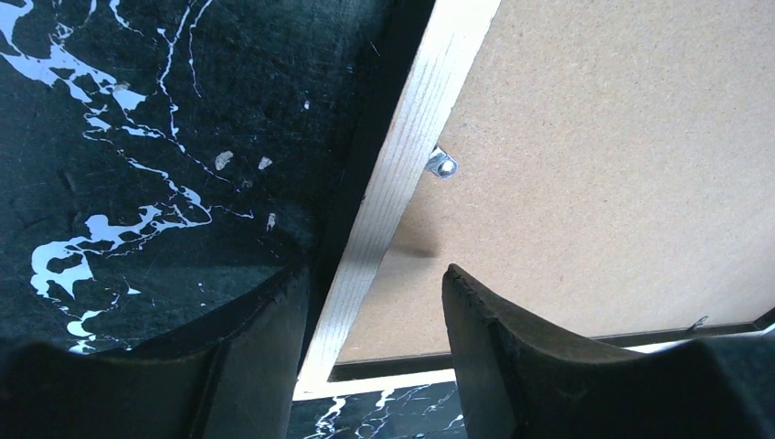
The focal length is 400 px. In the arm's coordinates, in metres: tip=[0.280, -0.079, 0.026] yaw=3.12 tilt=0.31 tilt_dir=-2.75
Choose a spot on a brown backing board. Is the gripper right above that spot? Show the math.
Brown backing board: at (601, 210)
Where the gripper would land: (374, 270)
Gap right in the image: about 0.103 m
Gap up in the image: about 0.003 m
Image right, in the arm's axes = (cos(yaw), sin(yaw)) = (cos(3.12), sin(3.12)) = (-1.000, 0.022)
Image up, in the arm's axes = (-sin(yaw), cos(yaw)) = (-0.022, -1.000)
Move = gap right * image right + gap up * image up = 0.103 * (-1.000, 0.022) + 0.003 * (-0.022, -1.000) = (-0.103, -0.001) m
New position = tip + move = (0.280, -0.079) + (-0.103, -0.001) = (0.177, -0.080) m
Length of the move = sqrt((-0.103)^2 + (-0.001)^2) = 0.103 m
Lined up (within 0.02 m)? 0.103 >= 0.02, so no
